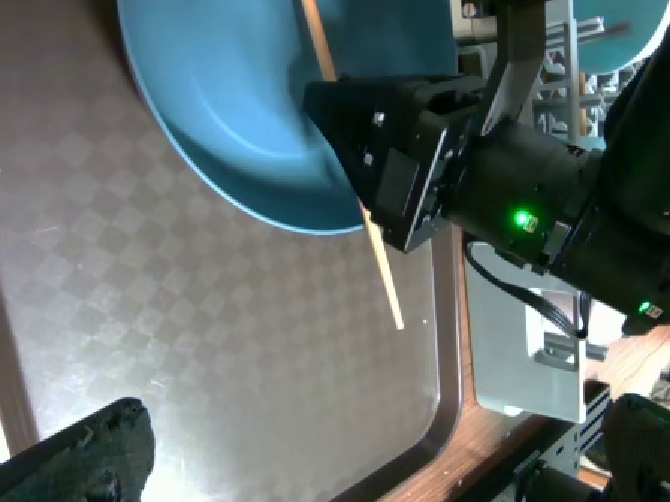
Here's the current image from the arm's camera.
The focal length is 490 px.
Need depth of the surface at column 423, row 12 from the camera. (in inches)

12.0 in

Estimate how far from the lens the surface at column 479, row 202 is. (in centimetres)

20.9 cm

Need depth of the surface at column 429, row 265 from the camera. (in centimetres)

38.3 cm

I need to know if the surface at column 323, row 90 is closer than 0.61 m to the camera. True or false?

true

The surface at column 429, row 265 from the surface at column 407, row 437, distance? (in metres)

0.140 m

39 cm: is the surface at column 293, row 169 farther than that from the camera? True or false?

false

